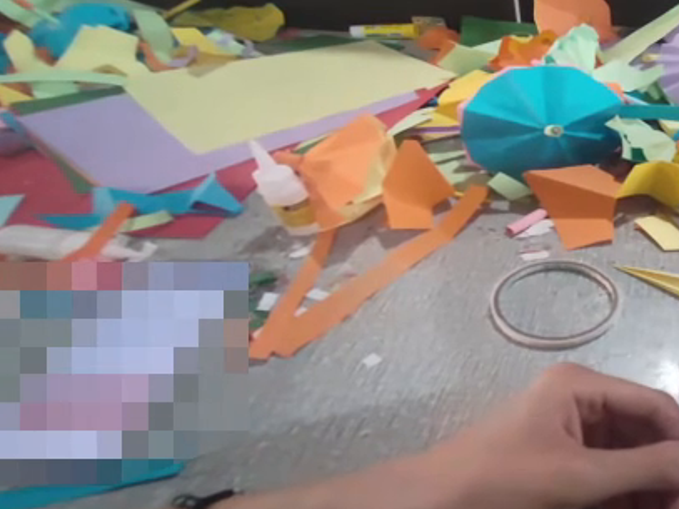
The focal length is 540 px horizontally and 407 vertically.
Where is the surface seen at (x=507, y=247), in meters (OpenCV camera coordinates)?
(0.115, -0.004, 0.405)

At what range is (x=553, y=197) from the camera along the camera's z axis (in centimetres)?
40.5

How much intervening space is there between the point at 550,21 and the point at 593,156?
0.31 metres

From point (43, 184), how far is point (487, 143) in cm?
40.9

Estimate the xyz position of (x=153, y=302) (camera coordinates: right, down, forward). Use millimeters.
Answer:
(-101, 36, 424)

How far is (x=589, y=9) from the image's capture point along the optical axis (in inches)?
24.04

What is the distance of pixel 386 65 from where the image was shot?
2.293ft

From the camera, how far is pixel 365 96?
2.141ft

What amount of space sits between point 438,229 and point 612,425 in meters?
0.25

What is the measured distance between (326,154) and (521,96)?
0.16m

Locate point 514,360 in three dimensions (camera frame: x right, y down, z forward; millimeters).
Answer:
(98, 88, 331)

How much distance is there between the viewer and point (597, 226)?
392 mm

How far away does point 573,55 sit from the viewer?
17.72 inches

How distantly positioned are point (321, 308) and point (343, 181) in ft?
0.38

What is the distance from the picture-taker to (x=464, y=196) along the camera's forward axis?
17.67 inches

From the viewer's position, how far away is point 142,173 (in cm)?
62.1

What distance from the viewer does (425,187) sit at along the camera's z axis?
0.44 meters
